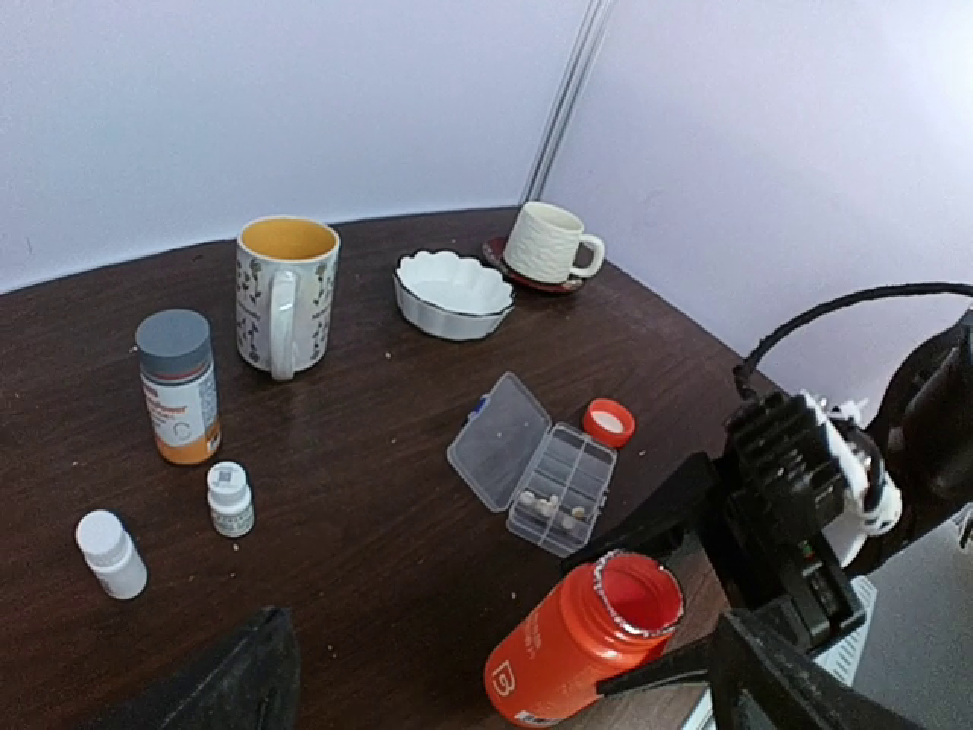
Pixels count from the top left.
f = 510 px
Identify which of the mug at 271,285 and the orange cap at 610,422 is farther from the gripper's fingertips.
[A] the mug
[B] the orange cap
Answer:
[B] the orange cap
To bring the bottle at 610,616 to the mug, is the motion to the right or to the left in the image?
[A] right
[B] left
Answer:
[B] left
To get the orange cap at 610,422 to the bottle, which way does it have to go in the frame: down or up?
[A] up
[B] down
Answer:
[B] down
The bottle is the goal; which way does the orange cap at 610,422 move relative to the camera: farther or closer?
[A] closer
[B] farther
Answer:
[A] closer
